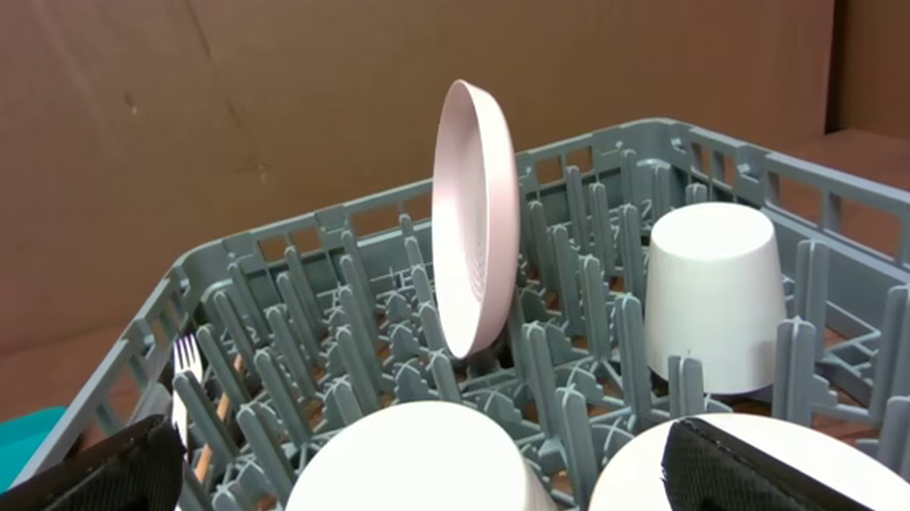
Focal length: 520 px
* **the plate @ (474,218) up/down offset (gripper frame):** 6.5 cm down
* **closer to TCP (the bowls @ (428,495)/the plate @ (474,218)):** bowls
